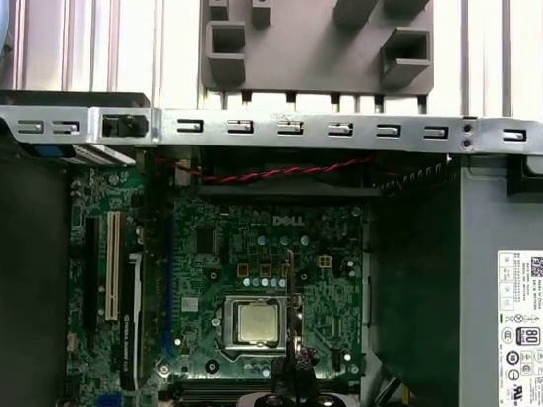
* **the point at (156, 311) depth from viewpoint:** 0.278 m
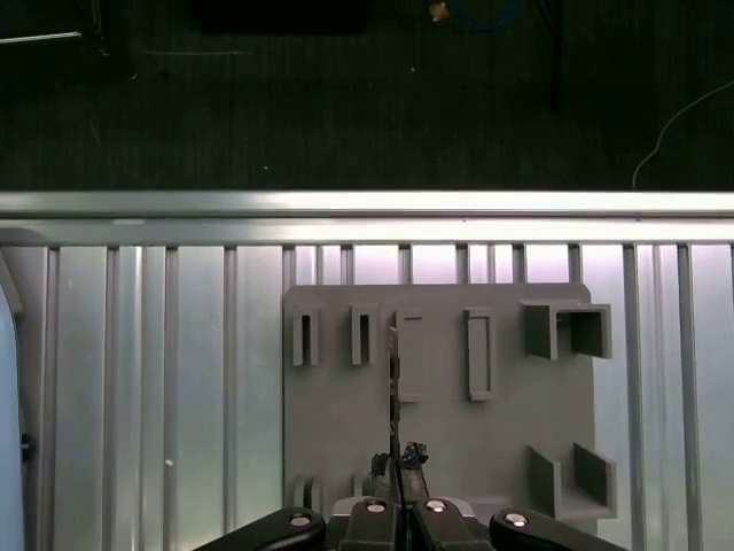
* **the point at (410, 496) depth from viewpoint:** 0.128 m
